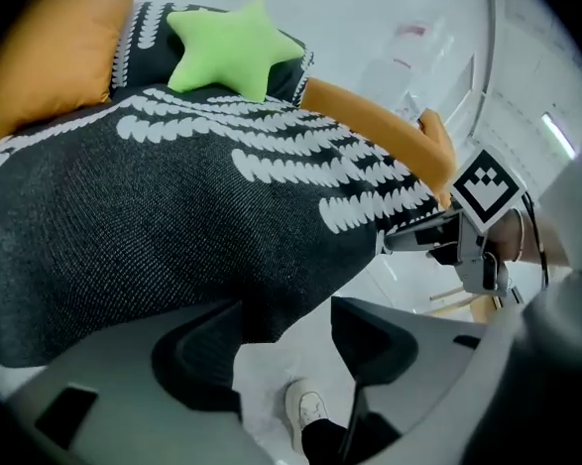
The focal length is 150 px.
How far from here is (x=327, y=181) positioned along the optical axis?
200 mm

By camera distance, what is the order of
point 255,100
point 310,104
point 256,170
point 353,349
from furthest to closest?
point 310,104, point 255,100, point 256,170, point 353,349

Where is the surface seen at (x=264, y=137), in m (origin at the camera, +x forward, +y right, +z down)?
(0.193, -0.039, -0.138)

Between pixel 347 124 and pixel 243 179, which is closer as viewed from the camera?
pixel 243 179

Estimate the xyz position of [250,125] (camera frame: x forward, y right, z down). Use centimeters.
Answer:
(20.2, -6.4, -16.9)

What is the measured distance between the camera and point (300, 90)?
43.0 cm

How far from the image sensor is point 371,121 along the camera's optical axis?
1.014 feet

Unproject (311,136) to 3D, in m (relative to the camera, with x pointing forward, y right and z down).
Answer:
(0.220, 0.035, -0.159)

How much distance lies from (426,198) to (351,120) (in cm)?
29.3

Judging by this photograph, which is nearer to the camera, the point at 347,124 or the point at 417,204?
the point at 417,204

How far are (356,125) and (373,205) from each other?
0.286m

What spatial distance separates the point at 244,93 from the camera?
0.293 meters

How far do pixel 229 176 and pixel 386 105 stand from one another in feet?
2.798

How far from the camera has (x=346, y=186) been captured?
20.9 cm

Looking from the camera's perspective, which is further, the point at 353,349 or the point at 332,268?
the point at 332,268

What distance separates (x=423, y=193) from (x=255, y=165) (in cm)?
32.5

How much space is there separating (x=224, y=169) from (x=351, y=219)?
0.164 metres

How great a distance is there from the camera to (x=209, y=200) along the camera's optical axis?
105mm

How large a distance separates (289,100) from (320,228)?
566 millimetres

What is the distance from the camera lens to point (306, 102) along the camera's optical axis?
1.463 feet

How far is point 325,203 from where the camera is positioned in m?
0.179

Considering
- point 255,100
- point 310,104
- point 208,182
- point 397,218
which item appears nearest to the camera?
point 208,182

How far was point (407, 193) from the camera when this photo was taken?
0.820 feet
